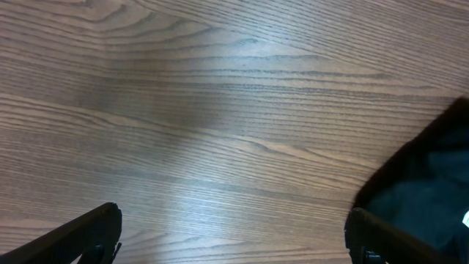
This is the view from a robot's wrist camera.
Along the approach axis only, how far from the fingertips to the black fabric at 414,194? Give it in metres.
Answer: approx. 0.19 m
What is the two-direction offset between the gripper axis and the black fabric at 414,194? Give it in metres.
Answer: 0.26 m right, then 0.16 m down
